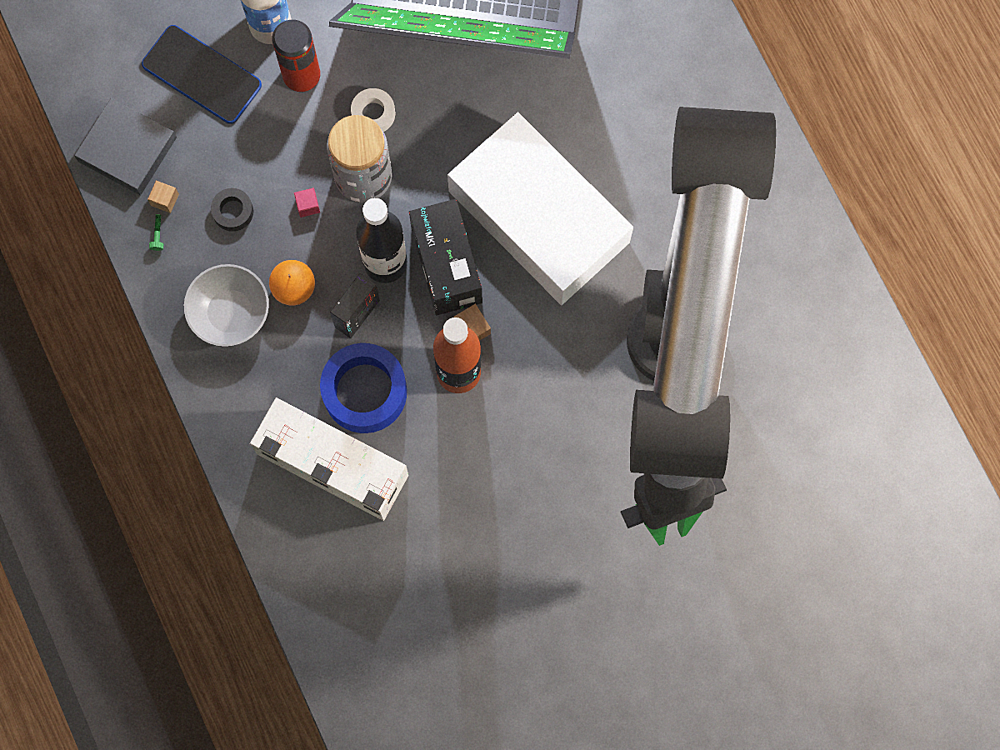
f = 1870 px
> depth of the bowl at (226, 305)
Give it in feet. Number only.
8.3
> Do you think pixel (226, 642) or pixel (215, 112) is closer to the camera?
pixel (215, 112)
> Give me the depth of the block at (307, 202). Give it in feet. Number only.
8.3
